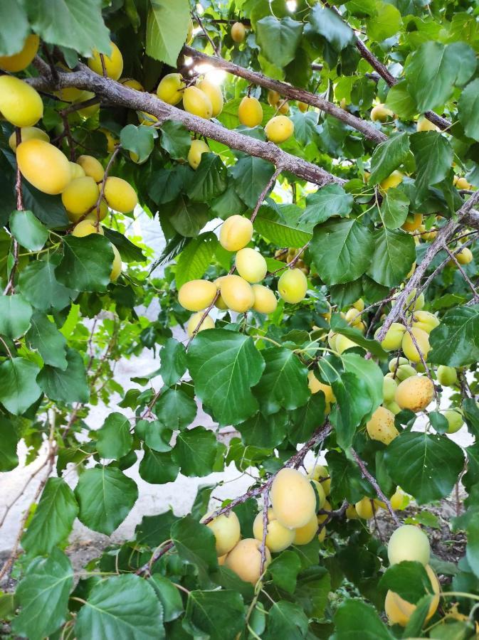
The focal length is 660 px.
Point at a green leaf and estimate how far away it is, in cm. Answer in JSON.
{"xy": [225, 373], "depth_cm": 51.4}
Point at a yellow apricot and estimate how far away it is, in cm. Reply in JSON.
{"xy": [292, 498], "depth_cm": 54.3}
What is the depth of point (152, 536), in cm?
56.2
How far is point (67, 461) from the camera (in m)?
0.579
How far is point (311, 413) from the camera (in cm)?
57.1
